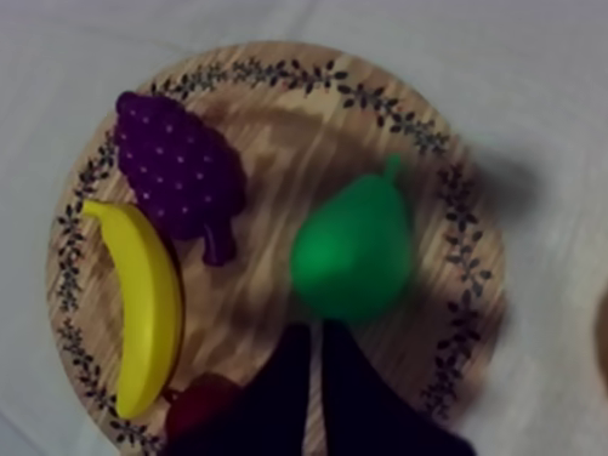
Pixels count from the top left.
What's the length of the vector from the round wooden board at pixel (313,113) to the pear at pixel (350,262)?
~0.110 m

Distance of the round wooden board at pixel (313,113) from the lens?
~0.287 m

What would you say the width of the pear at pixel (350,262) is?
~0.060 m

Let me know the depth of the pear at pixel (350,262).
~0.224 m

